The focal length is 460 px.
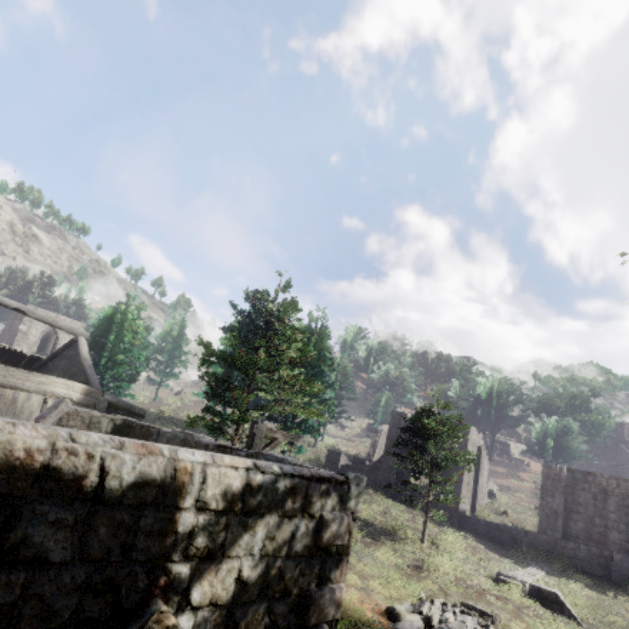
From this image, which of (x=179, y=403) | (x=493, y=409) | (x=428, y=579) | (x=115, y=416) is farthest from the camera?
(x=493, y=409)

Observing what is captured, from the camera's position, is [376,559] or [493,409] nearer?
[376,559]

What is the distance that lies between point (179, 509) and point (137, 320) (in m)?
31.1

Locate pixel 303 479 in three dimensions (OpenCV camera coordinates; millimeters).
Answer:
(-135, 1914, 5265)

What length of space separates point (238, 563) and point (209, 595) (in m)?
0.38

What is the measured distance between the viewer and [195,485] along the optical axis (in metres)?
4.07

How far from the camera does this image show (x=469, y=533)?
2976 centimetres

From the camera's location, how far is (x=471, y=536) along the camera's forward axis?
28.9 metres

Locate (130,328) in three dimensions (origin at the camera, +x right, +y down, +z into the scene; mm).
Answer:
(-13206, 1053, 32334)

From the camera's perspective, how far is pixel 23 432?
3.00 m

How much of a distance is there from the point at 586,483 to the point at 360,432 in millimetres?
43326

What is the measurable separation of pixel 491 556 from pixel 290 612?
24.8 metres

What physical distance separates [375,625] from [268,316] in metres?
12.9

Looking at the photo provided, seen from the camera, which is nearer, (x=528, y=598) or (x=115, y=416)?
(x=115, y=416)

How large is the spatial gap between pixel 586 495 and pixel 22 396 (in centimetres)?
3147

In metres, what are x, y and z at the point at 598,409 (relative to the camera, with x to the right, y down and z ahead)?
(40.23, 13.70, 66.39)

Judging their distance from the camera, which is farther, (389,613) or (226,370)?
(226,370)

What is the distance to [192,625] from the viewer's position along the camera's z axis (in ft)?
13.2

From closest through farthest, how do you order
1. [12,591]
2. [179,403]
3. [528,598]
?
[12,591], [528,598], [179,403]

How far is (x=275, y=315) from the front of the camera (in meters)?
20.7

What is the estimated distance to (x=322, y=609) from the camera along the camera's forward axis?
541cm

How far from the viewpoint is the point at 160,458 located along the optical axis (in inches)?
149

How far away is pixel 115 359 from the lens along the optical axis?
2951 centimetres
